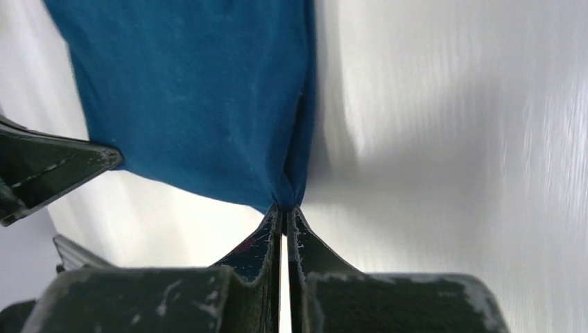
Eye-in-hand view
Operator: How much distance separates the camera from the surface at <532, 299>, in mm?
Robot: ~110mm
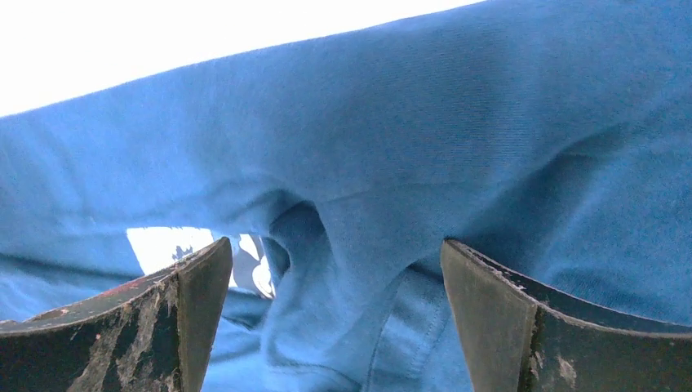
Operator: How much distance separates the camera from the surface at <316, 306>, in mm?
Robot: ~172mm
